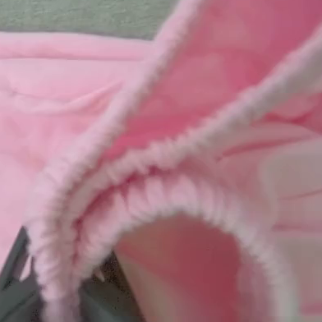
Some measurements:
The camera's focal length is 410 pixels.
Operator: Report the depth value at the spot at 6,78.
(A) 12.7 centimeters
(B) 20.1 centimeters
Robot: B
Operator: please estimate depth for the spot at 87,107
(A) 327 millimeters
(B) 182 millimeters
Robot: B
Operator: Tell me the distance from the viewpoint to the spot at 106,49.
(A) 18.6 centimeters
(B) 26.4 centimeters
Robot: A
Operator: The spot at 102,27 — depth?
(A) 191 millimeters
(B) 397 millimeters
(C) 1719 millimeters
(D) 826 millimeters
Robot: A
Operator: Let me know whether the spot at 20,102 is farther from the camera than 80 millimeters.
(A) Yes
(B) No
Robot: A
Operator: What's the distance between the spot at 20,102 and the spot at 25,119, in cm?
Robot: 1.0 centimeters
